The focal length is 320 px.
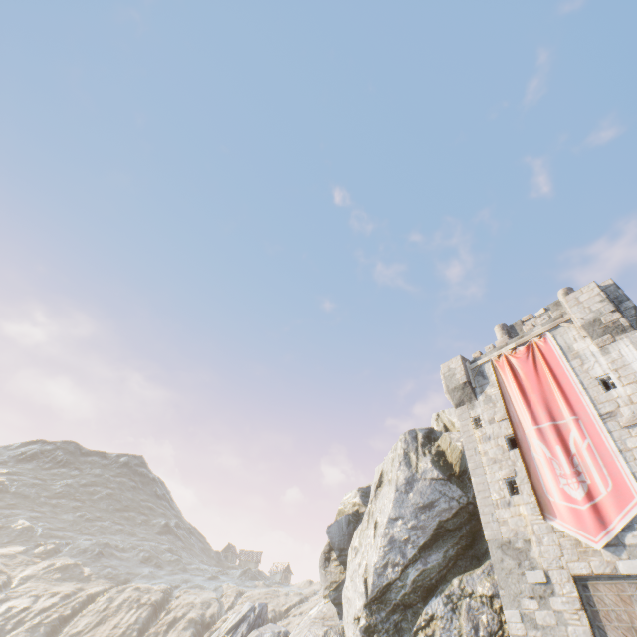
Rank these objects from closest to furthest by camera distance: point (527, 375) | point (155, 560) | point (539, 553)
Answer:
point (539, 553) → point (527, 375) → point (155, 560)

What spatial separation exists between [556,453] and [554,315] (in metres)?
12.0

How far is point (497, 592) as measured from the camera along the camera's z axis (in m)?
14.3

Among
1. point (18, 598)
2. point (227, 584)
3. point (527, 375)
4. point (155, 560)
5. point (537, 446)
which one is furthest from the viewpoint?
point (155, 560)

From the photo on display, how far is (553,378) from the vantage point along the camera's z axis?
1485cm

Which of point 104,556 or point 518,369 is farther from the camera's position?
point 104,556

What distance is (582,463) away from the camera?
1263 cm

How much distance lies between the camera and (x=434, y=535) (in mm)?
17172

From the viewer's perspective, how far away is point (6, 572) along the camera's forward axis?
1794 inches

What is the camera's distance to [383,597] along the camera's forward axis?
54.7 feet

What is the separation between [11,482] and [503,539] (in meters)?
109

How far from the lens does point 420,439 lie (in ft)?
73.2

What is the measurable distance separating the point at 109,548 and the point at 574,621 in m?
78.6

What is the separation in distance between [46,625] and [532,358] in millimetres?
57679

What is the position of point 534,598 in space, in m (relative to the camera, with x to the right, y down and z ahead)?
(8.19, 10.60, 12.05)

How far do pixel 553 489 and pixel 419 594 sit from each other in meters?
8.86

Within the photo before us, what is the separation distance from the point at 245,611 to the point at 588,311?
38.0 metres

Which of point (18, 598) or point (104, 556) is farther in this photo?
point (104, 556)

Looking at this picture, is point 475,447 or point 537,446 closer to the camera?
point 537,446

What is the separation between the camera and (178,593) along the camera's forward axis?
164 ft

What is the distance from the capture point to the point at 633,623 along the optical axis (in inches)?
394

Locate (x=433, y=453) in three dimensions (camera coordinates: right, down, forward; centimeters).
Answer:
(747, 876, 2069)

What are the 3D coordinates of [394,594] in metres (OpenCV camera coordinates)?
(3.92, 14.23, 16.41)
